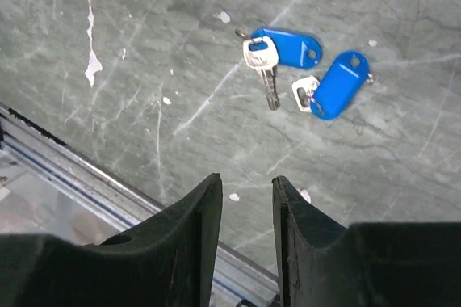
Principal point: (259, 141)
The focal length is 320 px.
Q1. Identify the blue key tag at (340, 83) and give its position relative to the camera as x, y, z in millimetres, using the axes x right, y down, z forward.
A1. [51, -37, 200]

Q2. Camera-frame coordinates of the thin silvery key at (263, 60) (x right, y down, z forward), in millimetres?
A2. [3, -55, 217]

